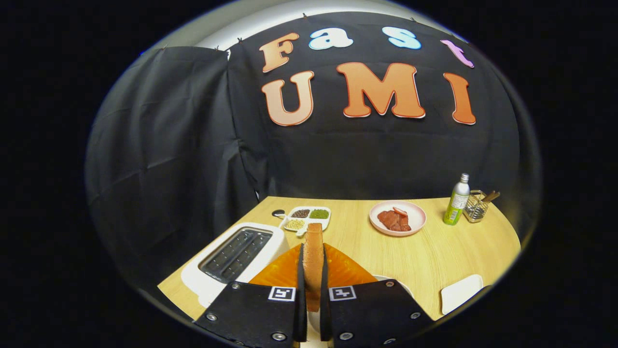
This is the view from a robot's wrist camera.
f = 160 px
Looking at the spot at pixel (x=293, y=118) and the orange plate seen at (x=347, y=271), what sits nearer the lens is the orange plate seen at (x=347, y=271).
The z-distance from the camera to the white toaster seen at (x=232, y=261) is 18.9 centimetres.
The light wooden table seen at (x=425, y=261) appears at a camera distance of 28.1 centimetres.
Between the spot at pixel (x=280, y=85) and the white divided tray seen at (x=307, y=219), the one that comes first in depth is the white divided tray seen at (x=307, y=219).
